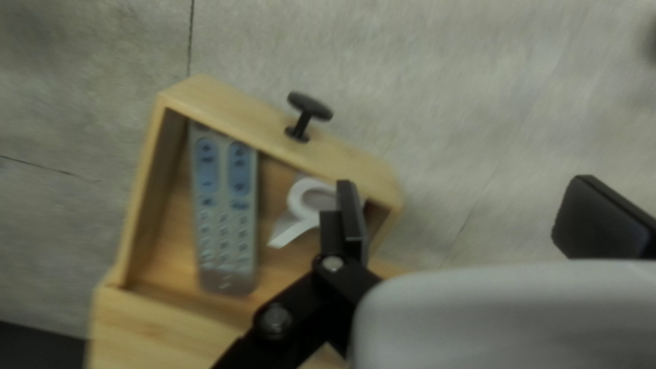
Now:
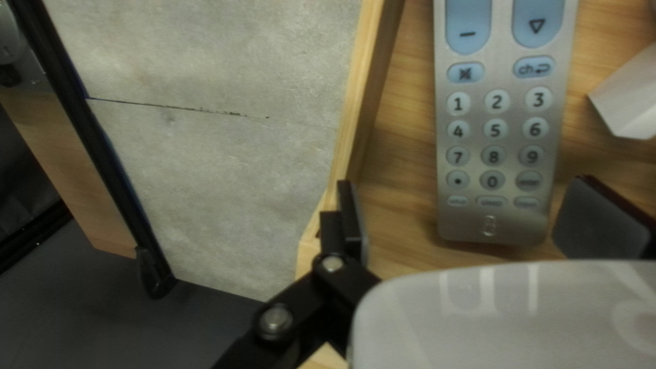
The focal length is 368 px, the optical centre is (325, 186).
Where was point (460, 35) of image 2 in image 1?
[204, 183]
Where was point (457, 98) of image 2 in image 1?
[203, 213]
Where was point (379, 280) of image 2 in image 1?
on the gripper
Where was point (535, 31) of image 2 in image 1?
[238, 190]
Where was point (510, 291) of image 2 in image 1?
on the gripper
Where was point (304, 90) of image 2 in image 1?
[130, 167]
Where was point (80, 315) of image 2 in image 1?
out of view
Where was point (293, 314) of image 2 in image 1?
on the gripper
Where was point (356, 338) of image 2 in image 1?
on the gripper
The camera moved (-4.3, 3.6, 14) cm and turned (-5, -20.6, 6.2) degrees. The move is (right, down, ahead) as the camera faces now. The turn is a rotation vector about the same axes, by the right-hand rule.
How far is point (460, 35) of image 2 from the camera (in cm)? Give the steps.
In image 1: (204, 183)
Lens distortion: small
With the camera's turn undone = (204, 183) rotated by (5, 20.6, -6.2) degrees = (339, 157)
Disparity in y = 157 − 35 = 122 px
Pixels from centre = 157 − 186 = -29 px
Depth = (focal length × move down − pixels from centre × move ahead) / disparity = (368 × 3.6 − (-29) × 14) / 122 = (1324.8 − (-406)) / 122 = 1730.8 / 122 = 14.2 cm
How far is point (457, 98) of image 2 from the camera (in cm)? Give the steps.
In image 1: (203, 213)
Lens distortion: small
With the camera's turn undone = (203, 213) rotated by (5, 20.6, -6.2) degrees = (341, 185)
Disparity in x = 341 − 457 = -116 px
Pixels from centre = 341 − 325 = 16 px
Depth = (focal length × move right − pixels from centre × move ahead) / disparity = (368 × (-4.3) − 16 × 14) / (-116) = (-1582.4 − 224) / (-116) = -1806.4 / (-116) = 15.6 cm
